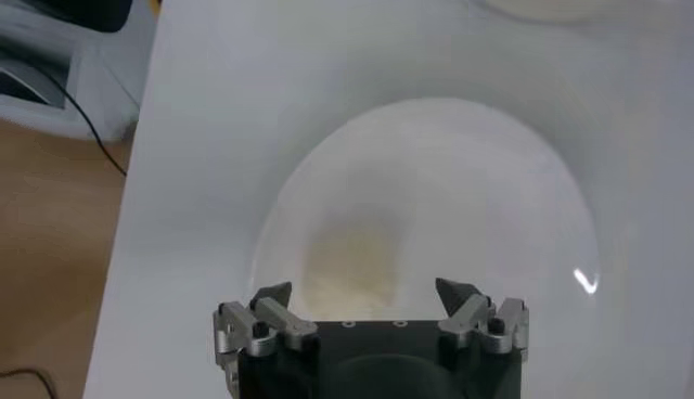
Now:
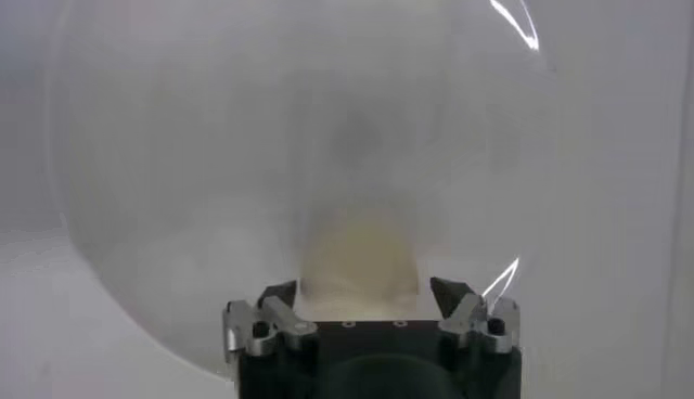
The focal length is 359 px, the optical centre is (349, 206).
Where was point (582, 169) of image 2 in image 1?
[612, 333]
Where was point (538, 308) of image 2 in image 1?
out of view
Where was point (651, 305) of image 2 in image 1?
out of view
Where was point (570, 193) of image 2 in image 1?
[599, 351]
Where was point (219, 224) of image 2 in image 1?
hidden
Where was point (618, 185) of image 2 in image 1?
[641, 351]
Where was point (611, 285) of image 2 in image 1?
out of view
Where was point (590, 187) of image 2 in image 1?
[617, 348]
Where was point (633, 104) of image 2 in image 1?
[663, 288]
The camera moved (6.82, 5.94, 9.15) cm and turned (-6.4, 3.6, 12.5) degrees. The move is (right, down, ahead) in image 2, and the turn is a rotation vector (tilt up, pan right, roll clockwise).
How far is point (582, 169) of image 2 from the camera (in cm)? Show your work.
In image 1: (612, 333)
Lens distortion: small
Corrected for the turn = (612, 333) rotated by (6.4, -3.6, -12.5) degrees = (589, 232)
Parallax in y = 232 - 169 = 63 px
Pixels from centre = 232 - 206 = 26 px
Depth = (focal length * move down - pixels from centre * move ahead) / parallax = (359 * 5.94 - 26 * 9.15) / 63 = (2132.46 - 237.9) / 63 = 1894.56 / 63 = 30.1 cm
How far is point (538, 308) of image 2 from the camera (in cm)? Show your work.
In image 1: out of view, so can't triangulate
Estimated depth ~ 29.4 cm
